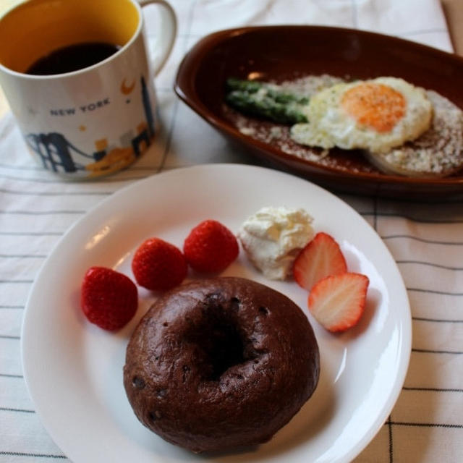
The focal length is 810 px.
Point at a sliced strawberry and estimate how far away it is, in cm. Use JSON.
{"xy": [338, 300], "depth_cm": 43.3}
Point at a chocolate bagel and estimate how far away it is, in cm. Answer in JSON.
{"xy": [221, 364], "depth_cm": 41.1}
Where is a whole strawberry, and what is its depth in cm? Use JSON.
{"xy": [108, 298], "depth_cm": 43.8}
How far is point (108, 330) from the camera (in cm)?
44.3
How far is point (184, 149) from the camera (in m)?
0.544
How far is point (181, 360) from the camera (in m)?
0.393
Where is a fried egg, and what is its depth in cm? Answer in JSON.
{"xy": [364, 115], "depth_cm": 51.5}
